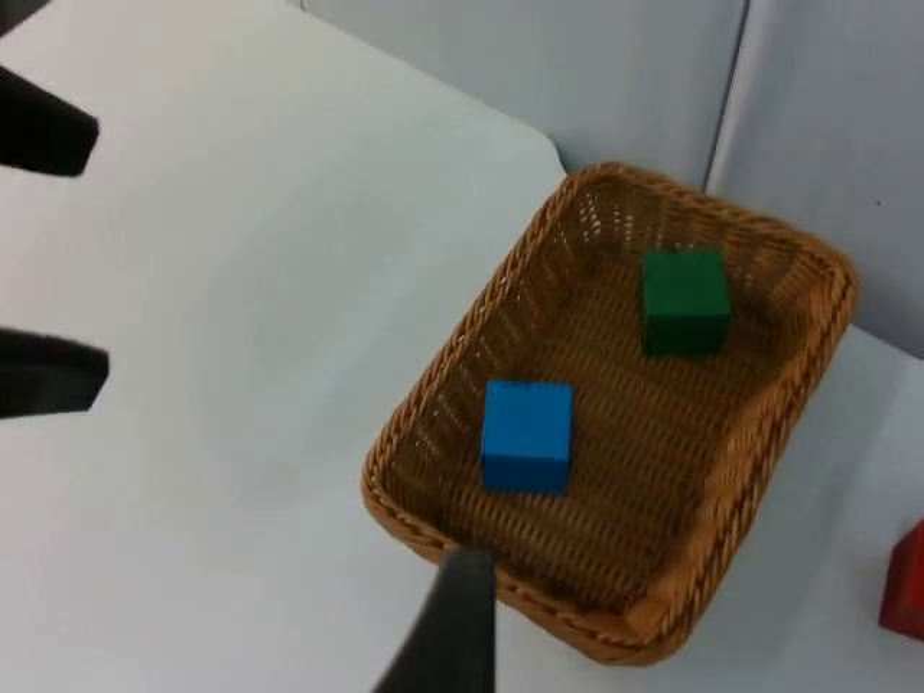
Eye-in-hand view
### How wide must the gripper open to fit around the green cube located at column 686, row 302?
It measures about 5.1 cm.

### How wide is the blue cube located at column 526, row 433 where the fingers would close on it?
Roughly 4.9 cm.

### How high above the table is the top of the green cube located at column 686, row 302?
It reaches 6.4 cm.

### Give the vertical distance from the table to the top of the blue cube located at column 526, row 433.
It reaches 6.5 cm.

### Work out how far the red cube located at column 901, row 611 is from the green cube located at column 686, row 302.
Best guess: 20.3 cm.

